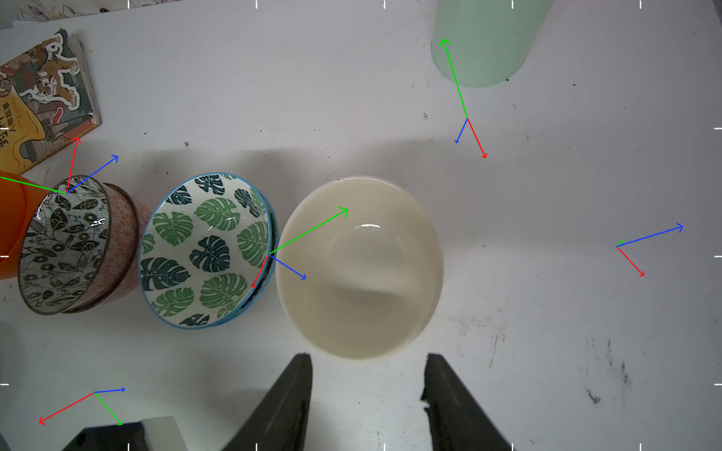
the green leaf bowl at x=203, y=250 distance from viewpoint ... 25.6 cm.
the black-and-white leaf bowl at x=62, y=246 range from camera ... 25.9 cm.
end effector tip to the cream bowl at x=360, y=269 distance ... 12.6 cm.
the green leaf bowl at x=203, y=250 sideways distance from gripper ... Left: 16.4 cm.
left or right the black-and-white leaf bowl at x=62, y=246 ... Left.
